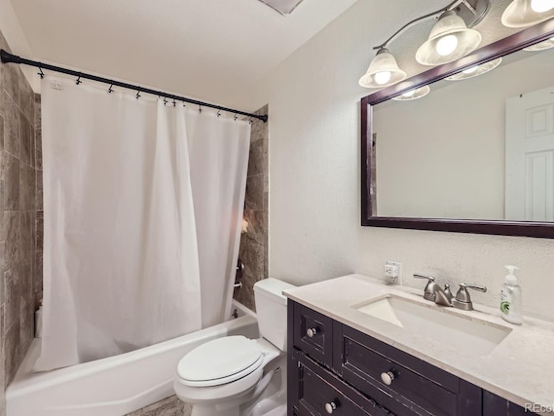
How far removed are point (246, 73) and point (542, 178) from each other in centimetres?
190

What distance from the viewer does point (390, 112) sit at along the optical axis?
1.24 m

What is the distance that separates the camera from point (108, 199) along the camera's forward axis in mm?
1565

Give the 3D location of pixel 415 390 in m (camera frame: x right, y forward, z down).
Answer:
(0.36, 0.66, 0.47)

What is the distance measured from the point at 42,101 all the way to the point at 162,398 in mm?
1817

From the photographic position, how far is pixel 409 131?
3.88ft

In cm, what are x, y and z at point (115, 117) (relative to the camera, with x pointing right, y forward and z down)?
(-100, 158, -56)

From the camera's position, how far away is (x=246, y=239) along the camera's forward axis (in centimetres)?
228

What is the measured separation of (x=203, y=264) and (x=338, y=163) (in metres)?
1.23

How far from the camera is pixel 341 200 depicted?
1.46 metres

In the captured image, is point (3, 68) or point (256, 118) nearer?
point (3, 68)

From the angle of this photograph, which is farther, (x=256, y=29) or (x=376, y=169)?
(x=256, y=29)

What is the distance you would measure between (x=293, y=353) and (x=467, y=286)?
0.71m

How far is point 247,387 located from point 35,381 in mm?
1075

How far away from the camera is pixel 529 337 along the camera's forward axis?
719mm

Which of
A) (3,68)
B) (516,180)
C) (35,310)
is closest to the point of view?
(516,180)

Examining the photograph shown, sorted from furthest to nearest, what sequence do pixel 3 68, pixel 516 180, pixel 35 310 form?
pixel 35 310 > pixel 3 68 > pixel 516 180

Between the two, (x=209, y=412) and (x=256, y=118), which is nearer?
(x=209, y=412)

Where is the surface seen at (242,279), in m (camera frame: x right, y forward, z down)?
(-0.31, 2.30, 0.64)

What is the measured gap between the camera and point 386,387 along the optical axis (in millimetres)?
729

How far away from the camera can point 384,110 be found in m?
1.26

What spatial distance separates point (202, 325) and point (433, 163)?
1.83 m

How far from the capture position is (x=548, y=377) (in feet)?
1.79
